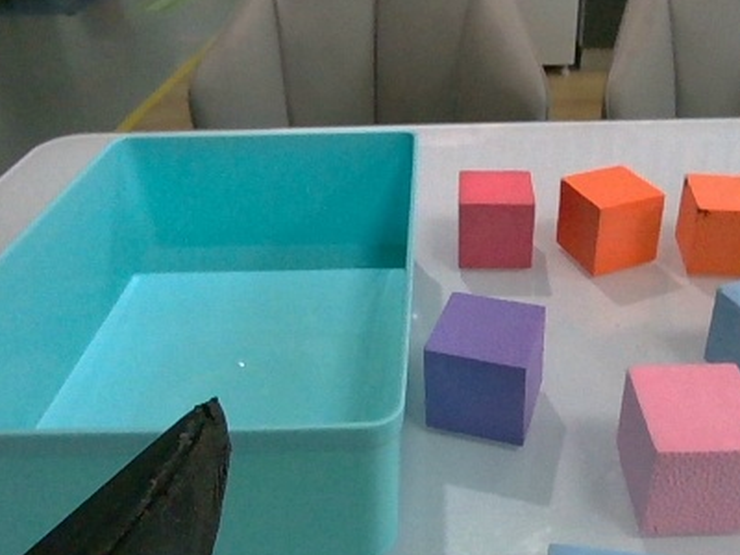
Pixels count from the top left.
Estimate depth: the point at column 309, row 12. Say it as you would aloud.
One hundred nine centimetres.
What is the depth value of the point at column 622, row 41? Say it as you would aloud.
One hundred centimetres.
Which of the point at column 411, row 450 and the point at column 709, row 309 is the camera farther from?
The point at column 709, row 309.
